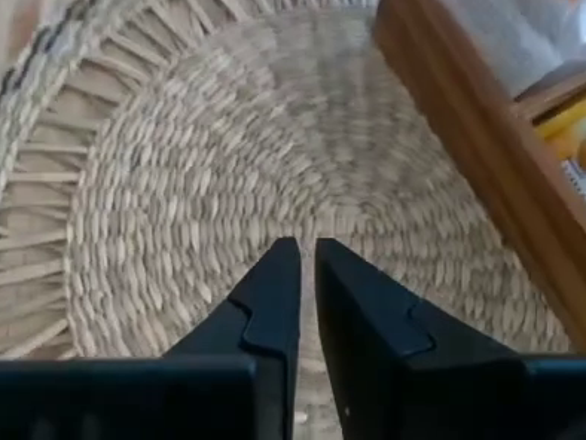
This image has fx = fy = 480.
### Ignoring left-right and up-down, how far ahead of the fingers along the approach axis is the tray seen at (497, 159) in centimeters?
Along the gripper's pointing direction, the tray seen at (497, 159) lies ahead of the fingertips by 8.9 centimetres.

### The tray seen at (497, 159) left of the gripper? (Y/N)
N.

